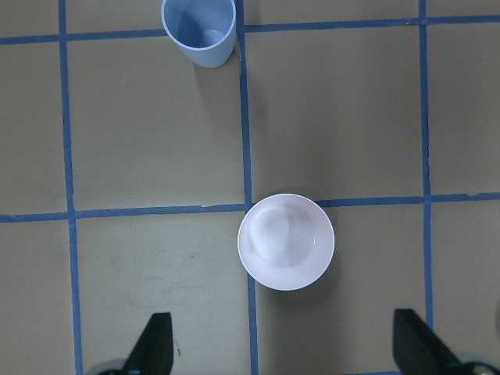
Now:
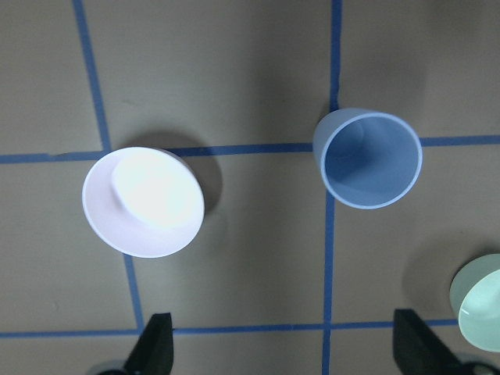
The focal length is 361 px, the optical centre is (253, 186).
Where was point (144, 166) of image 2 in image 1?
[275, 216]
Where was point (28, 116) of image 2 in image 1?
[189, 176]
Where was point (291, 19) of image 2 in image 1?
[391, 106]
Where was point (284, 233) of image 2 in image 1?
[391, 276]
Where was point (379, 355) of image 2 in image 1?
out of view
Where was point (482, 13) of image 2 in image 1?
out of view
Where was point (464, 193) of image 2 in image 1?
out of view
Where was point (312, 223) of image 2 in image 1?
[415, 267]
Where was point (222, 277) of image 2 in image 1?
[335, 320]
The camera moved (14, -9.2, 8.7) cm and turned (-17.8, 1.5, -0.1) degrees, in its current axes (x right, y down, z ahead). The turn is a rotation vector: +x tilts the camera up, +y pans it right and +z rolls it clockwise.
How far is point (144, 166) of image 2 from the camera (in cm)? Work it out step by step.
Match in image 1: (275, 216)
Lens distortion: small
With the camera's turn undone = (275, 216) rotated by (17.8, -1.5, 0.1) degrees = (266, 102)
Parallax in x = 266 - 144 = 122 px
Pixels from centre = 266 - 253 = 13 px
Depth = (focal length * move right - pixels from centre * move ahead) / parallax = (361 * 14 - 13 * 8.7) / 122 = (5054 - 113.1) / 122 = 4940.9 / 122 = 40.5 cm
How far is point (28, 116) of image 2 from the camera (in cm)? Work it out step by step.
Match in image 1: (189, 176)
Lens distortion: small
With the camera's turn undone = (189, 176) rotated by (17.8, -1.5, 0.1) degrees = (175, 58)
Parallax in x = 175 - 28 = 147 px
Pixels from centre = 175 - 253 = -78 px
Depth = (focal length * move right - pixels from centre * move ahead) / parallax = (361 * 14 - (-78) * 8.7) / 147 = (5054 - (-678.6)) / 147 = 5732.6 / 147 = 39.0 cm
